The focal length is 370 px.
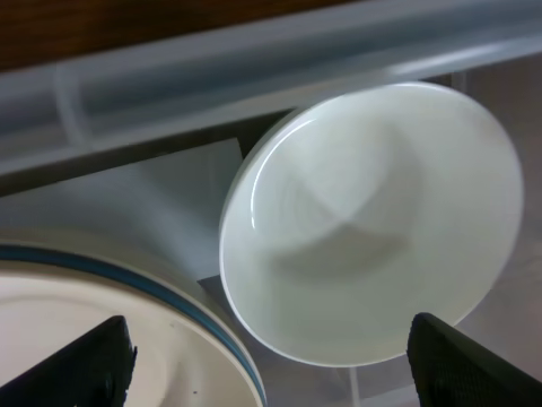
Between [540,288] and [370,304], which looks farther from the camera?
[540,288]

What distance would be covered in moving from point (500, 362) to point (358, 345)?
3.97 inches

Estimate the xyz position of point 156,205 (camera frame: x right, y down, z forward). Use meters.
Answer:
(-0.057, 0.001, 0.183)

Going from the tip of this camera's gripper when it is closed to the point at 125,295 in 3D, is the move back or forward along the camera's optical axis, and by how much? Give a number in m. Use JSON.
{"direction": "forward", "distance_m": 0.029}

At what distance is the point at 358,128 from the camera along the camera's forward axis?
168mm

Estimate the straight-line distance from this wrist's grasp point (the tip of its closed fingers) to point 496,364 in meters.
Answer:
0.05

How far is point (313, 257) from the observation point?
0.597 feet

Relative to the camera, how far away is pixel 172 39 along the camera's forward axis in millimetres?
158

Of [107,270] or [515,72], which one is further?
[515,72]

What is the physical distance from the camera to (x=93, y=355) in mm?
76

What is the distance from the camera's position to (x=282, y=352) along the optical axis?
0.498ft

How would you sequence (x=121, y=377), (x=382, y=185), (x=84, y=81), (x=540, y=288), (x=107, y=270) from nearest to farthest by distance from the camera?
(x=121, y=377) → (x=107, y=270) → (x=84, y=81) → (x=382, y=185) → (x=540, y=288)

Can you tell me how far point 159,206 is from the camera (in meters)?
0.18

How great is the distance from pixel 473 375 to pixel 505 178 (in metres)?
0.12

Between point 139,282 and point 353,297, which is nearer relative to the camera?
point 139,282

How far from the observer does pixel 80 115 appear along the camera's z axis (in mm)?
162

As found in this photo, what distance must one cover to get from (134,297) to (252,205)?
0.220 ft

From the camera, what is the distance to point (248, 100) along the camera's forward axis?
0.17 m

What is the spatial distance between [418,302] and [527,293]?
0.14 meters

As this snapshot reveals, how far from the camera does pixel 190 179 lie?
181 mm

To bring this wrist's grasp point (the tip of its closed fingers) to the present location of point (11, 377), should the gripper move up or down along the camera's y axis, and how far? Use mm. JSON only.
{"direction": "down", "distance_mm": 50}

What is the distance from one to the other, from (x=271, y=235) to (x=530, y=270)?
0.637ft

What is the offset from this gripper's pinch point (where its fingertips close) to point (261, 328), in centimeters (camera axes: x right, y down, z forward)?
(-0.4, 1.8, 5.8)

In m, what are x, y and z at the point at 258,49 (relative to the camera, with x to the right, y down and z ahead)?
(-0.006, -0.069, 0.165)

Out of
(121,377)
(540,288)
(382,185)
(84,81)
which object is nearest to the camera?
(121,377)

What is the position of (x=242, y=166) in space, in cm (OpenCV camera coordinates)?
(-1.3, -1.7, 16.6)

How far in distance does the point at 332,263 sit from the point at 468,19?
0.14 meters
